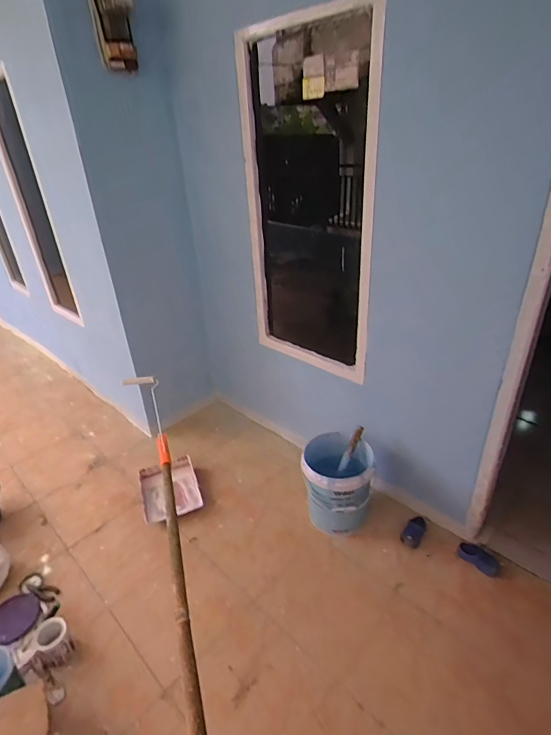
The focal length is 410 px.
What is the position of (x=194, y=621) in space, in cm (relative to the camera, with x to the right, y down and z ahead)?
(-30.8, 97.0, 154.6)

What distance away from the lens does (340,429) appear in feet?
6.644

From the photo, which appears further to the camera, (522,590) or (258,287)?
(258,287)

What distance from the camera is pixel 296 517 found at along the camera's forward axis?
73.69 inches

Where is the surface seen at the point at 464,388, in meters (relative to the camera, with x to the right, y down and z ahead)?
(0.692, 0.078, 1.480)

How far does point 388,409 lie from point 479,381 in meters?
0.426

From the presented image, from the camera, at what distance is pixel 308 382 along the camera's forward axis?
2.091 m

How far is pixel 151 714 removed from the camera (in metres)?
1.297

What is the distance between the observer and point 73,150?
5.755 ft

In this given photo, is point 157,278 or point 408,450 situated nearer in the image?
point 408,450

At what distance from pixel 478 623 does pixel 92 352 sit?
2476mm

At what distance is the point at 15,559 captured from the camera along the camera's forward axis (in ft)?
5.913

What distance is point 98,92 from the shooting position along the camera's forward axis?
6.458 feet

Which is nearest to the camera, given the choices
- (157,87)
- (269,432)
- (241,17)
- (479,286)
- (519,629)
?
(479,286)

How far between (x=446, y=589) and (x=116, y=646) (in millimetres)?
1262

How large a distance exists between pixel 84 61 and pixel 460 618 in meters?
2.860

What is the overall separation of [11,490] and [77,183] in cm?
160.9

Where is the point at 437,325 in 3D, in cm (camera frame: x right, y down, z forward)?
(59.1, -15.1, 147.3)

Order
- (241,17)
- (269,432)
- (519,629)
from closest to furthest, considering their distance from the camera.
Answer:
1. (519,629)
2. (241,17)
3. (269,432)

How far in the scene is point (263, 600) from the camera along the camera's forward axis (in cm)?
156.7

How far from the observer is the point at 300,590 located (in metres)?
1.614

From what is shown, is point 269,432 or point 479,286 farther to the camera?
point 269,432

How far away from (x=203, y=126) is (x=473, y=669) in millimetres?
2474
